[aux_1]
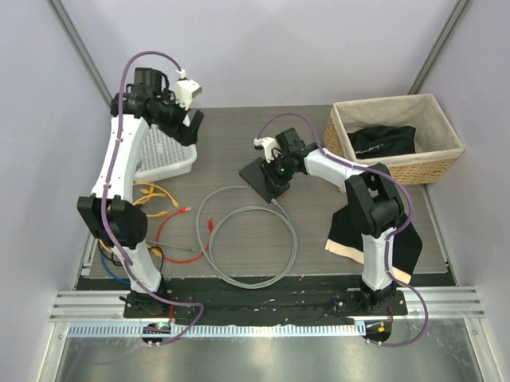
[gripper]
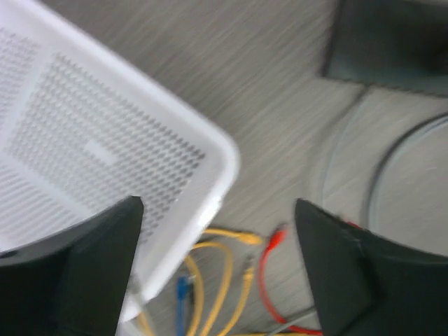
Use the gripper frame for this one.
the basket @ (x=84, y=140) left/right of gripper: Left
